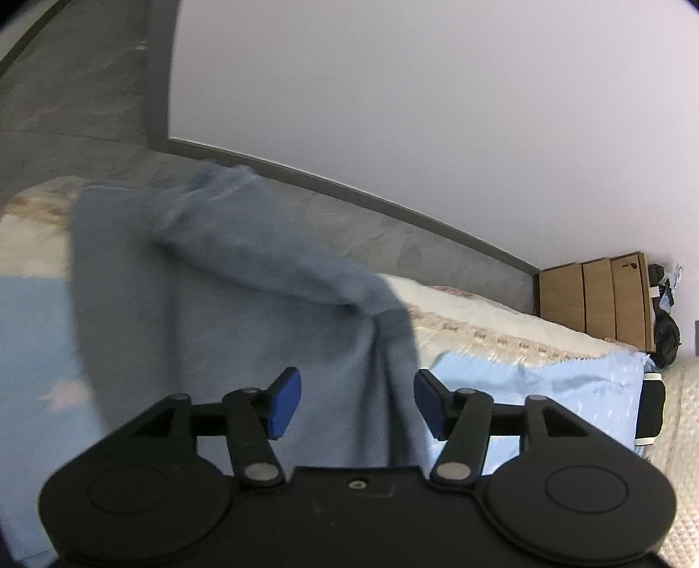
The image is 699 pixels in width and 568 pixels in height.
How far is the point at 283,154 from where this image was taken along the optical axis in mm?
774

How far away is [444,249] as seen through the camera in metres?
1.13

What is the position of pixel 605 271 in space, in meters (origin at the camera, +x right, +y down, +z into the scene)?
(1.056, -0.129, 1.092)

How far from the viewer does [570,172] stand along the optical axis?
0.63 meters

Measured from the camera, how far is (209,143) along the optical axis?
71.0 centimetres

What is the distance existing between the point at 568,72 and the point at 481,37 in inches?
6.40

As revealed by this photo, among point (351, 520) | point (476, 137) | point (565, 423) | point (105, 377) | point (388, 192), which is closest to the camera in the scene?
point (351, 520)

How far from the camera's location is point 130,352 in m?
0.21

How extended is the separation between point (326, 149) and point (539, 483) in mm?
814

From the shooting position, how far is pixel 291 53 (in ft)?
1.42

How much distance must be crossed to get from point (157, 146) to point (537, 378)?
3.474 feet

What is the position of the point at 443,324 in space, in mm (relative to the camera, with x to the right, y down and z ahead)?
(107, 29, 402)

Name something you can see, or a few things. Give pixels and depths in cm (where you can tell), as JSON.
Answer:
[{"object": "cabinet", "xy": [599, 297], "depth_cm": 110.8}, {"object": "white wall", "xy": [415, 109], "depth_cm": 56.1}, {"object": "grey headboard panel", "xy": [393, 236], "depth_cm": 102.9}, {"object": "jeans", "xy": [240, 306]}, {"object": "cream quilt", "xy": [481, 323], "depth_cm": 44.5}]

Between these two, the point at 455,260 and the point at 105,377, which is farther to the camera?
the point at 455,260

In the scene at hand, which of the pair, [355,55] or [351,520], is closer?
[351,520]

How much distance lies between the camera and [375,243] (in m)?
0.99

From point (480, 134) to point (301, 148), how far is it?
0.43 meters

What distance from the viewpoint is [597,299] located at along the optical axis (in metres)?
1.11
